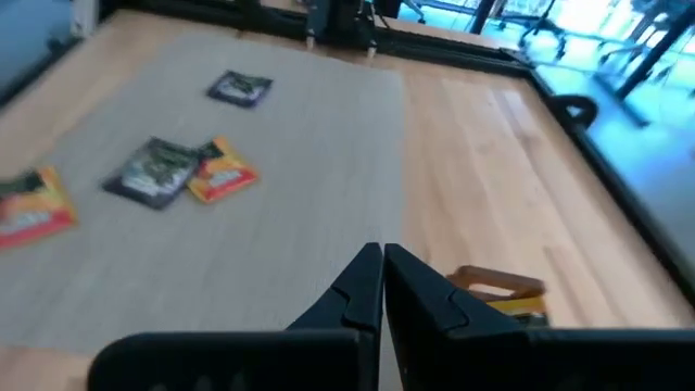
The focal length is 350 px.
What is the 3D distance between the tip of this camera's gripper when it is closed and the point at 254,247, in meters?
0.23

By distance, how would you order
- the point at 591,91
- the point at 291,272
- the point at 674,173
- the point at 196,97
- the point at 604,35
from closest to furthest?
the point at 291,272, the point at 196,97, the point at 674,173, the point at 591,91, the point at 604,35

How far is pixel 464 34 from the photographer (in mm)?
761

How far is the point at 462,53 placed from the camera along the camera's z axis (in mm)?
676

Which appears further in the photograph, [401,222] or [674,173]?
[674,173]

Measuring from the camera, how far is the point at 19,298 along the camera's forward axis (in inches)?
9.74

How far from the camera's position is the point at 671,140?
2.63m

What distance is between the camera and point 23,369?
0.22 m

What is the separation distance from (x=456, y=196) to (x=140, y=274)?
12.81 inches

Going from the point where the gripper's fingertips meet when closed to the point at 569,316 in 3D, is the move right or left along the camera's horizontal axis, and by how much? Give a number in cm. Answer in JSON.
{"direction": "right", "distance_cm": 19.0}

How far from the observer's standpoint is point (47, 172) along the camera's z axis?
12.64 inches

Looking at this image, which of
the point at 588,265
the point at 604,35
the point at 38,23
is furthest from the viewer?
the point at 604,35

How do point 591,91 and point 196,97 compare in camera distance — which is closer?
point 196,97

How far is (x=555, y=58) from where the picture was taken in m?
3.21

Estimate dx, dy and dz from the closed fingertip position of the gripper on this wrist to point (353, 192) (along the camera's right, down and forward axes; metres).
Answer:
(-0.013, -0.022, 0.274)

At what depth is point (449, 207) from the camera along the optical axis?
0.40 meters

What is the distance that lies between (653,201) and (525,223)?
226.4 cm

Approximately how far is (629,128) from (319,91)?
3.03 meters

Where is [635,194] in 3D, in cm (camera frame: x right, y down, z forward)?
(36.5, -0.1, 45.6)

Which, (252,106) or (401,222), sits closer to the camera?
(401,222)

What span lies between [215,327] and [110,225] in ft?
0.44

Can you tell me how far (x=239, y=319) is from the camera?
0.878 ft

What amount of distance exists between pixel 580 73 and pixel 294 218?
12.125ft

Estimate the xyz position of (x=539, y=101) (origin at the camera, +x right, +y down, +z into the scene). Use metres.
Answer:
(0.328, -0.169, 0.628)

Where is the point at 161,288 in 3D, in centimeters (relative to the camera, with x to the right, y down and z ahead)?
(-15.0, 7.1, 27.1)

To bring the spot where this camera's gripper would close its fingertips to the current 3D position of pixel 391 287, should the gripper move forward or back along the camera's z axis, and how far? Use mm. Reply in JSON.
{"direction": "back", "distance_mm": 20}
